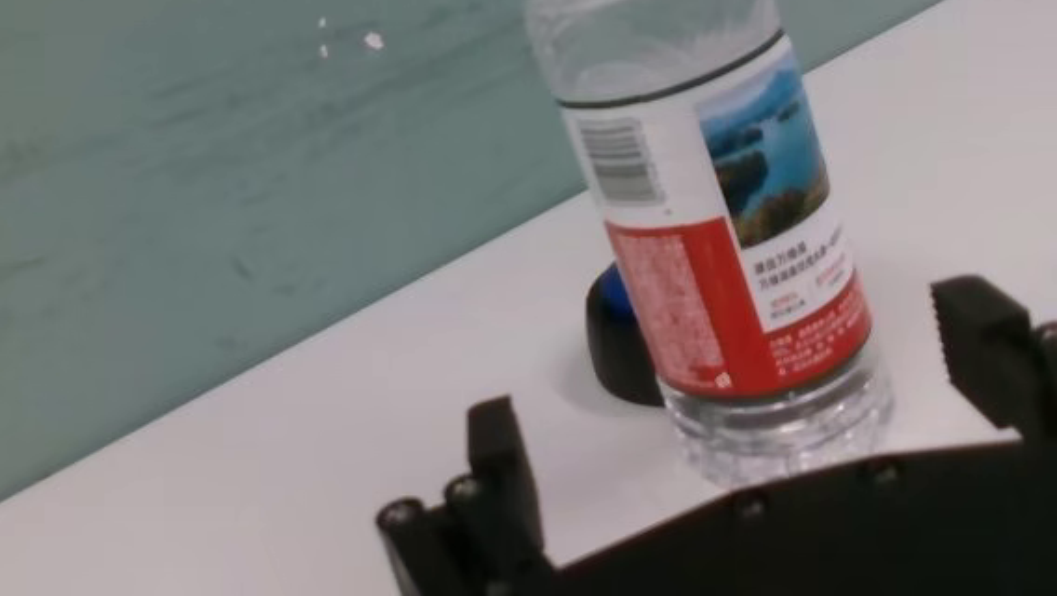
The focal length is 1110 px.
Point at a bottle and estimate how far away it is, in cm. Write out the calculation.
Position in the image: (661, 51)
Opposite edges: (564, 119), (788, 39)
Apparent size = √((788 − 564)² + (119 − 39)²) = 238 px
Actual size ≈ 6.1 cm
Distance from the camera = focal length × actual size ÷ apparent size = 1110 × 6.1 ÷ 238 = 28.4 cm
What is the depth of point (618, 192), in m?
0.297
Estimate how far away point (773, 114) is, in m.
0.285
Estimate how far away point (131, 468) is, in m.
0.496
